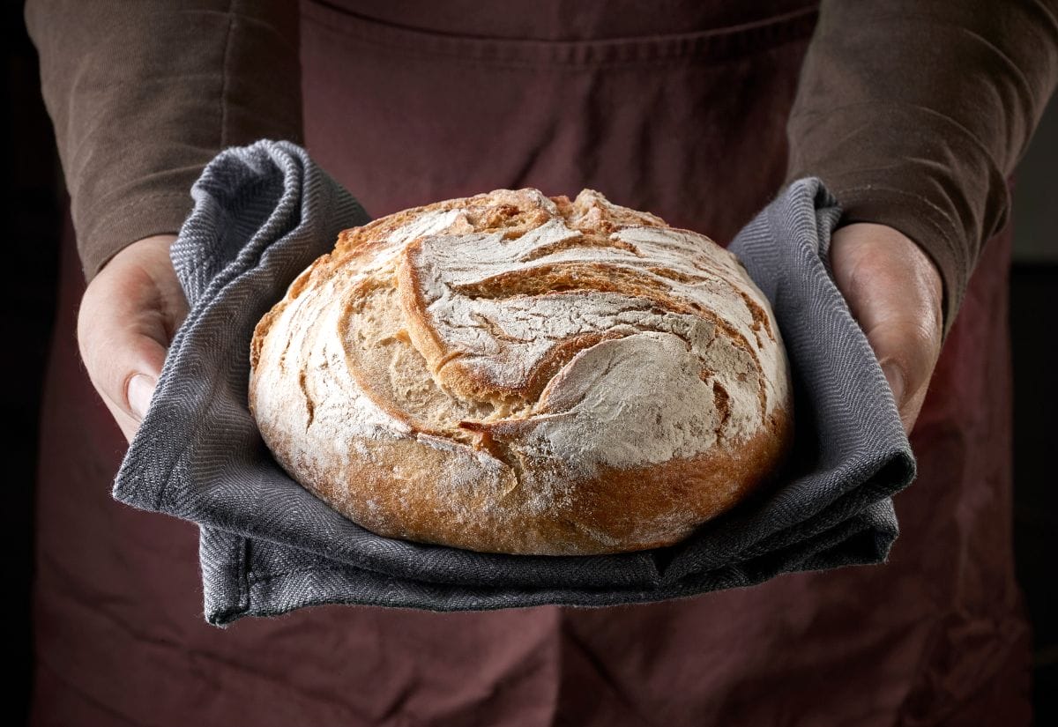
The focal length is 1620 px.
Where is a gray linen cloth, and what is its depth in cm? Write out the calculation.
Location: (367, 566)
Endpoints: (152, 407), (913, 464)
Apparent span = sqrt((913 - 152)**2 + (464 - 407)**2) = 763 px
Actual span ~ 34.0 cm
Distance = focal length * actual span / apparent span = 1620 * 34.0 / 763 = 72.2 cm
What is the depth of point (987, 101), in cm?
94.0
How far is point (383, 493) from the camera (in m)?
0.699
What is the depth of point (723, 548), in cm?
70.1
